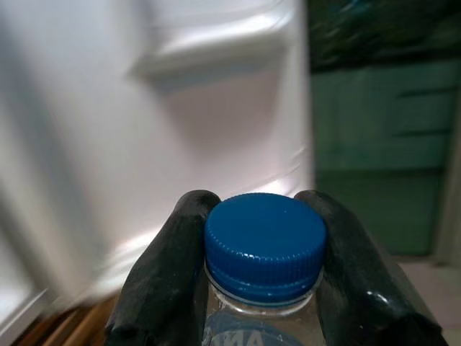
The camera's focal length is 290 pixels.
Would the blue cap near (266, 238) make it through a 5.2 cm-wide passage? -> Yes.
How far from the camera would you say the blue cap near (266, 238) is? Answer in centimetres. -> Around 6.6 cm.
